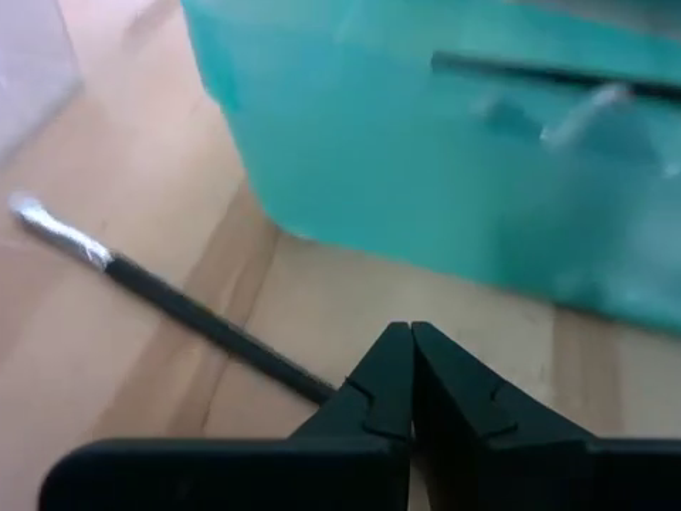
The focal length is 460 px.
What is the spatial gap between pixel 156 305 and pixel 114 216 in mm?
34

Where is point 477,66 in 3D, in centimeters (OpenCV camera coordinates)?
(5.6, -7.8, 18.5)

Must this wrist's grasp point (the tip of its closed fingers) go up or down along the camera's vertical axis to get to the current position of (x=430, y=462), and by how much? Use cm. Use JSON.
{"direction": "down", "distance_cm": 1.7}

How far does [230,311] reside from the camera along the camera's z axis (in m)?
0.12

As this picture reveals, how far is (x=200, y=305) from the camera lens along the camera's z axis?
0.397 feet

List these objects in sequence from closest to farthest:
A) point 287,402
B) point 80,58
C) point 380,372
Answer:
point 380,372
point 287,402
point 80,58

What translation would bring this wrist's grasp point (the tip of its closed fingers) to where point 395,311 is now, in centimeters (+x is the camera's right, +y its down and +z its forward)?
(-0.2, -0.5, 1.5)

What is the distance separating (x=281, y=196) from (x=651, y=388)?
4.35 inches

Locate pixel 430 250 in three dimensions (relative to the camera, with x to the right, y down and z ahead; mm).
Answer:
(25, -1, 128)

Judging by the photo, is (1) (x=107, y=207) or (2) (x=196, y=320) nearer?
(2) (x=196, y=320)

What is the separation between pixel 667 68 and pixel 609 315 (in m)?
0.14

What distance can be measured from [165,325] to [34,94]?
0.304 ft

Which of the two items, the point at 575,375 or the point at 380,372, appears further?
the point at 575,375

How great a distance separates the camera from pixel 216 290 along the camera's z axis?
12.5 centimetres

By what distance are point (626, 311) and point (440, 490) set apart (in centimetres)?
8.3

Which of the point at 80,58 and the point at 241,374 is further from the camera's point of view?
the point at 80,58

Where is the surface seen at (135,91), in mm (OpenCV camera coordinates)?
(-73, -58, 168)

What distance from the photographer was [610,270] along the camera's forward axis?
120 mm

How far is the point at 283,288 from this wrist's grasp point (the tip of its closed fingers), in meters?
0.04

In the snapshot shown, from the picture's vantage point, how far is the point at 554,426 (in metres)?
0.06

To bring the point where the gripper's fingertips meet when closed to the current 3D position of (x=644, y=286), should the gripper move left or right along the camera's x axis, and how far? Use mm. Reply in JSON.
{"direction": "right", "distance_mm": 66}

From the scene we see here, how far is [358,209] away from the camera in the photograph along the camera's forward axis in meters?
0.12

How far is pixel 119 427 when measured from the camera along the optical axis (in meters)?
0.10

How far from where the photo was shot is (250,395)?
4.31 inches

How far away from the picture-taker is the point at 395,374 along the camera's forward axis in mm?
77

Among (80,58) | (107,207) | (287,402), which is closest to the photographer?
(287,402)

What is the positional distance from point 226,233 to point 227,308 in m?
0.03
